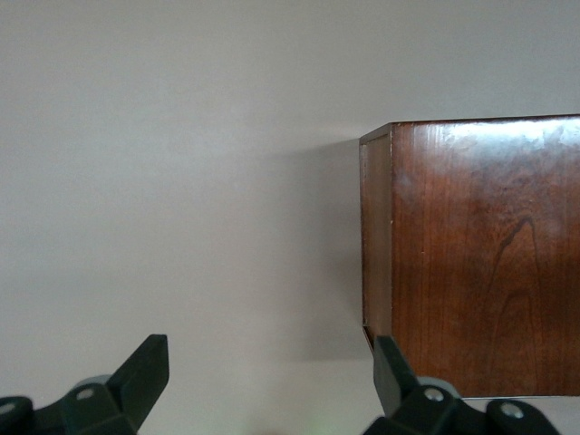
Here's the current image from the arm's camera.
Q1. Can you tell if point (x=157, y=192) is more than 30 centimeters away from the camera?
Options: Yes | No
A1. Yes

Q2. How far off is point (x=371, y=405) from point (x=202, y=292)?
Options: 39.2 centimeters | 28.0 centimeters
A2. 39.2 centimeters

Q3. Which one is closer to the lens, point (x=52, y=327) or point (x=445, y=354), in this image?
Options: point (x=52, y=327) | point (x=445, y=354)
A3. point (x=445, y=354)

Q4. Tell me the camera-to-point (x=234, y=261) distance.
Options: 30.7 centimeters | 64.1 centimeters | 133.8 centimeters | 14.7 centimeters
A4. 64.1 centimeters

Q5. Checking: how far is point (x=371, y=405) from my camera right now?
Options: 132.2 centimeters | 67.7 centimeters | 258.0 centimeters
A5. 67.7 centimeters

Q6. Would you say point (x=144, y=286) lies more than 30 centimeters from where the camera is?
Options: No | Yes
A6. Yes

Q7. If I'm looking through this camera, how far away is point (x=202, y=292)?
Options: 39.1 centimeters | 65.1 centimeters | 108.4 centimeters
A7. 65.1 centimeters

